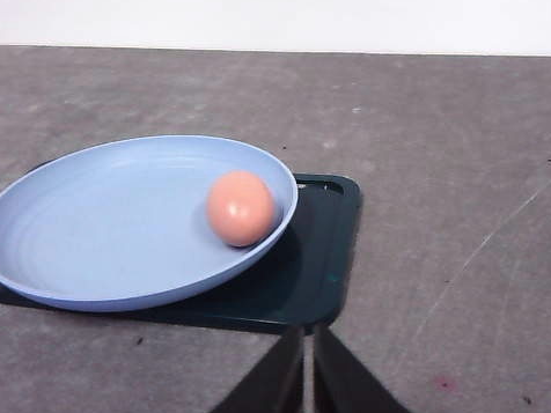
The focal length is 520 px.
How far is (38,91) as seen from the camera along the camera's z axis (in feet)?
2.093

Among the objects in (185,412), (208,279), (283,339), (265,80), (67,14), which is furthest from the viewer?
(67,14)

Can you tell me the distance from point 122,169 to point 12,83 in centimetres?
34.0

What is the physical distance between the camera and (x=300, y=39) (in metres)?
0.728

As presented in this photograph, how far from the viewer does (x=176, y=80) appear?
653mm

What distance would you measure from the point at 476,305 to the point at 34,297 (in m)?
0.240

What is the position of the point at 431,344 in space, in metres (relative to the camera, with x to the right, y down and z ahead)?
(0.082, 0.073, 0.272)

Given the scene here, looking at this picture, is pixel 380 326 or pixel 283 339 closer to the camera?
pixel 283 339

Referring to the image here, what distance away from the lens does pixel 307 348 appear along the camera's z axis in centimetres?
26.7

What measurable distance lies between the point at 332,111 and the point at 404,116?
0.074 m

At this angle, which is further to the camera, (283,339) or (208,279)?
(208,279)

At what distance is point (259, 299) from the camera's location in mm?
304

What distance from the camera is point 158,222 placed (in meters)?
0.374

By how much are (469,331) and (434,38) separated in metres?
0.512

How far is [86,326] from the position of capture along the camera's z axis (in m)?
0.301

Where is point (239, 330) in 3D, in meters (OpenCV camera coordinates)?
(-0.020, 0.069, 0.290)

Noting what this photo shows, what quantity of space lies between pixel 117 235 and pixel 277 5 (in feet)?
1.526

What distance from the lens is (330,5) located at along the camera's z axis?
695 millimetres

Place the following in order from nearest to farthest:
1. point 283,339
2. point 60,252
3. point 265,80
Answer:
point 283,339 < point 60,252 < point 265,80

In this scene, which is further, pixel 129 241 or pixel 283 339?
pixel 129 241

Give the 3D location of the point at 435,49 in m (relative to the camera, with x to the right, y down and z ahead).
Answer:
(0.214, -0.210, 0.693)

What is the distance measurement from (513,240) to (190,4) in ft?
1.862

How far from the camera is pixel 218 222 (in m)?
0.320
